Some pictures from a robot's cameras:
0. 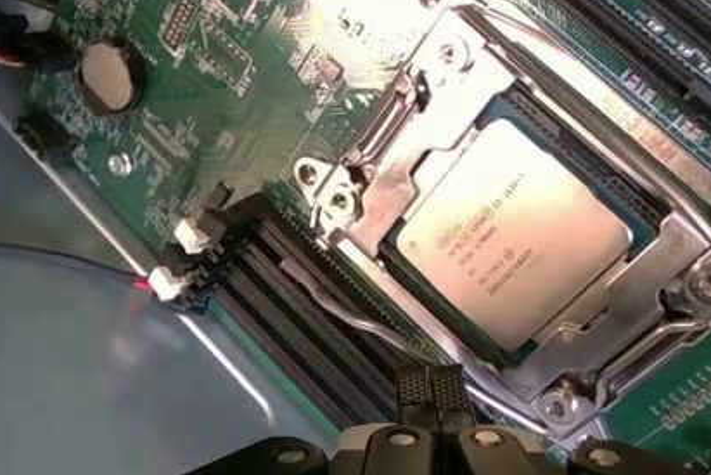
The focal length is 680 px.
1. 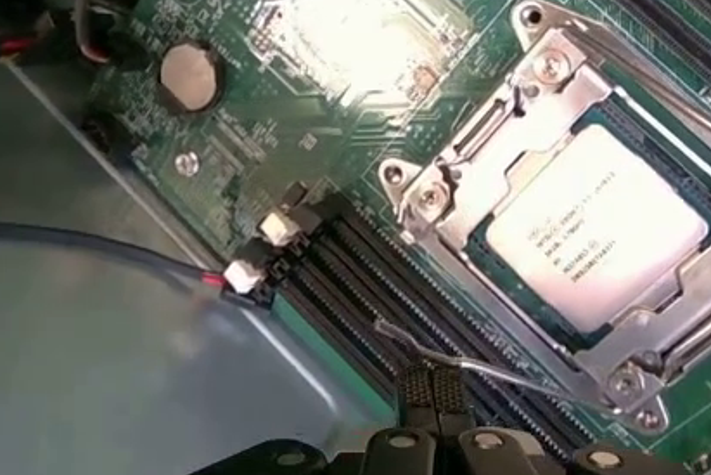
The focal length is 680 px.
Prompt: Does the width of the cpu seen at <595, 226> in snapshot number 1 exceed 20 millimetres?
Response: yes

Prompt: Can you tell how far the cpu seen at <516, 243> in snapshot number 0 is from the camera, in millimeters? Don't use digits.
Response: one hundred forty-seven millimetres

